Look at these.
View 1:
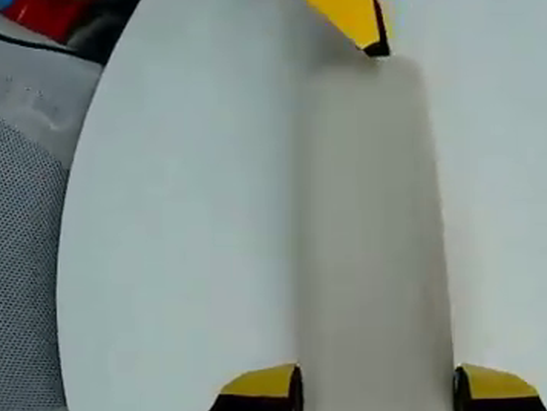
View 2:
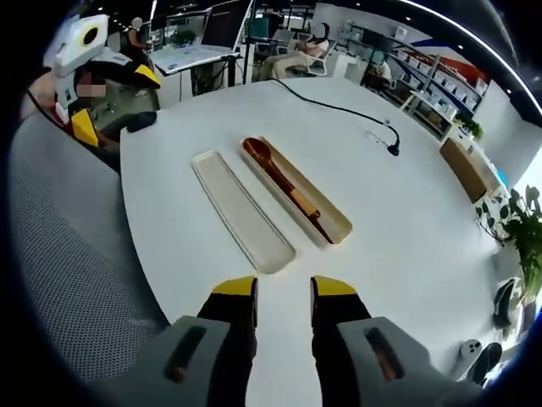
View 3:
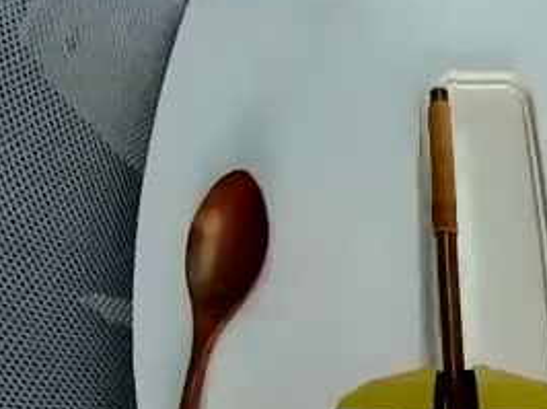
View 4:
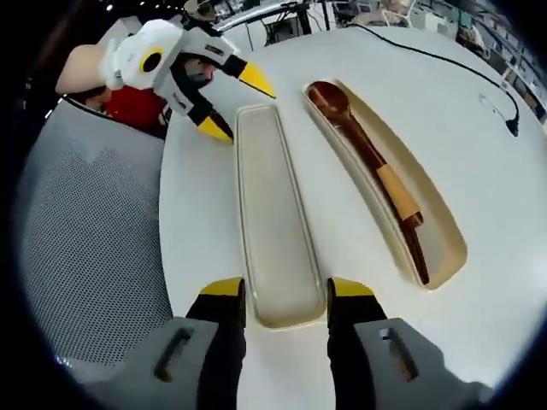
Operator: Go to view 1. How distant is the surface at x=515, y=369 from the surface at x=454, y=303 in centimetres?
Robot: That's roughly 4cm.
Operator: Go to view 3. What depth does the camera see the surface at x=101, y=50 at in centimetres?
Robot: That's 23cm.
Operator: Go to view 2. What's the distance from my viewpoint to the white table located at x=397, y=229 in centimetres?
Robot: Close to 27cm.
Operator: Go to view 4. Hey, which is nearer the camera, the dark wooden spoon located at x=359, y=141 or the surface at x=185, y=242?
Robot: The dark wooden spoon located at x=359, y=141.
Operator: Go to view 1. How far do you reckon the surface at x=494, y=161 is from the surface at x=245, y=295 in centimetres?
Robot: Best guess: 14cm.
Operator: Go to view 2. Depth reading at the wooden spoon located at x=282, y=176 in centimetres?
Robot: It's roughly 28cm from the lens.
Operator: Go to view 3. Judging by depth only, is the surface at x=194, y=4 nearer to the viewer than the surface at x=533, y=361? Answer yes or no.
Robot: No.
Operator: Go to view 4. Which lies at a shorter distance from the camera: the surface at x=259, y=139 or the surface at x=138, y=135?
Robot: The surface at x=259, y=139 sits closer.
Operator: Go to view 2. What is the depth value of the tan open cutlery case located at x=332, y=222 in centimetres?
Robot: The depth is 24cm.
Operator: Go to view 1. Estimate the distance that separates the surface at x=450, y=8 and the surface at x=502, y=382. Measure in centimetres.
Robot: Roughly 22cm.
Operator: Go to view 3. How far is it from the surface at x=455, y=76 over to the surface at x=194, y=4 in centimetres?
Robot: I'd say 18cm.
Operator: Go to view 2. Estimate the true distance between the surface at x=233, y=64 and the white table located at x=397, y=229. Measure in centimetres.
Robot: About 86cm apart.
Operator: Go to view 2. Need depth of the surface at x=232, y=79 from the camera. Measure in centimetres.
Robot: Approximately 69cm.
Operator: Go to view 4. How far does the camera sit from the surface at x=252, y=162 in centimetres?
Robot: It's roughly 18cm from the lens.
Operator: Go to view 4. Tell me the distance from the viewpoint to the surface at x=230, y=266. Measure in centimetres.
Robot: I'd say 15cm.
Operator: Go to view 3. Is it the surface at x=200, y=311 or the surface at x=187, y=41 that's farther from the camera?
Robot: The surface at x=187, y=41, it's more distant.
